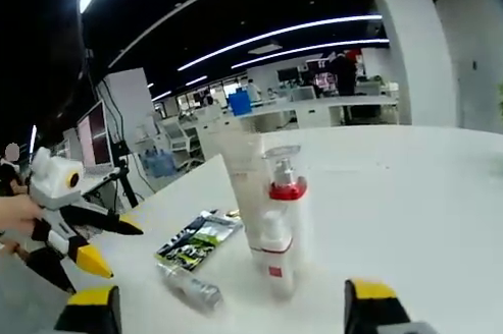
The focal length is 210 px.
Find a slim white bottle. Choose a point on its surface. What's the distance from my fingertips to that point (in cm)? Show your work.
Where the fingertips would meet: at (248, 278), depth ≈ 12.8 cm
Slim white bottle: at (277, 238), depth ≈ 20.0 cm
Forward = object depth − fingertip depth = 20.0 − 12.8 = 7.2 cm
Right of the fingertips ≈ 3.3 cm
Down from the fingertips ≈ -0.9 cm
Distance = √(forward² + right² + down²) = √(7.2² + 3.3² + (-0.9)²) = 8.0 cm
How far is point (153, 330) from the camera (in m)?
0.225
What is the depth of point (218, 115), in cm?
311.3
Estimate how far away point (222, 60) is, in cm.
476.6
